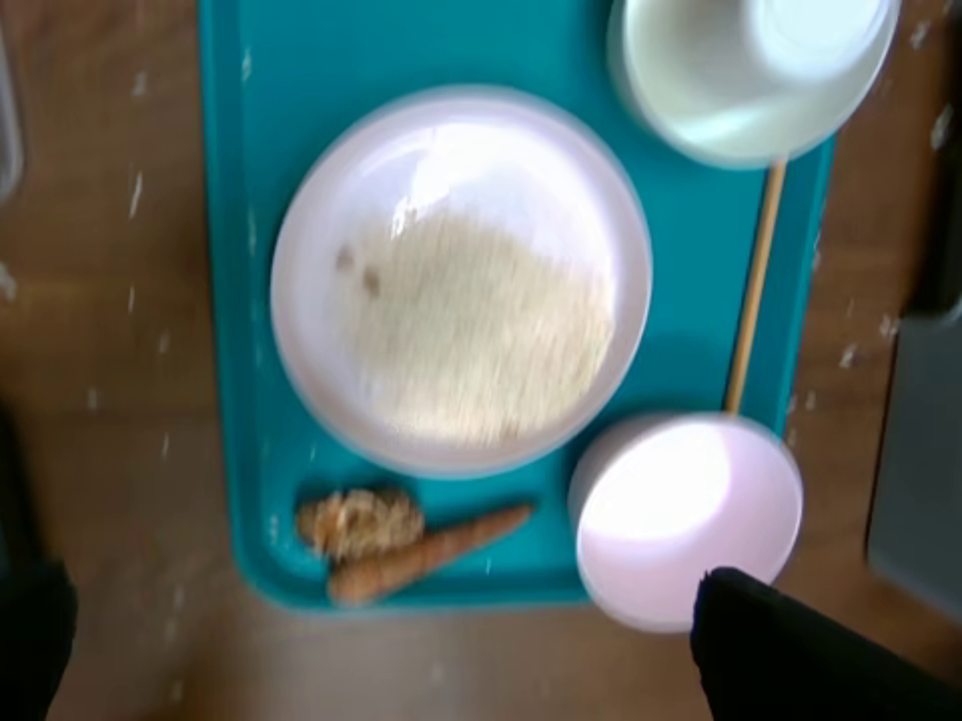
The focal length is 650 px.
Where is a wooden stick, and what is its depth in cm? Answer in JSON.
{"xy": [373, 577], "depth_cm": 34.8}
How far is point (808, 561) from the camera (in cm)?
40.1
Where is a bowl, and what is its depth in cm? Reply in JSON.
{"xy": [475, 149], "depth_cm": 30.8}
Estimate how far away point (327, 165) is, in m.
0.297
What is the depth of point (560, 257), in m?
0.327
